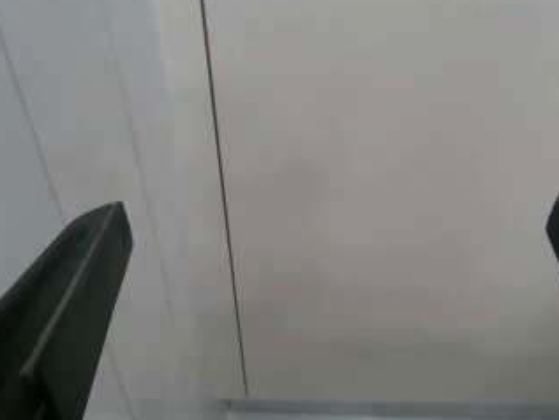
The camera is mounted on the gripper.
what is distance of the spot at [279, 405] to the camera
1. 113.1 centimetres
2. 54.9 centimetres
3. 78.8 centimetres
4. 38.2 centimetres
3. 78.8 centimetres
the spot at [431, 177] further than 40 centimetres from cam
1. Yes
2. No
1. Yes
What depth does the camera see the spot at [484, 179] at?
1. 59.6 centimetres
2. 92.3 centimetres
1. 59.6 centimetres
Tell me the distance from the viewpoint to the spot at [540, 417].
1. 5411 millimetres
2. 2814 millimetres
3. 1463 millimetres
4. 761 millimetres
4. 761 millimetres
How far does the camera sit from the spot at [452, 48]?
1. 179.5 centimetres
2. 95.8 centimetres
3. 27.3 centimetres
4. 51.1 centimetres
4. 51.1 centimetres
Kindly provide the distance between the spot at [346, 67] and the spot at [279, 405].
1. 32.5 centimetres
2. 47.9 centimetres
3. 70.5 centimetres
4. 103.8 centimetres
2. 47.9 centimetres
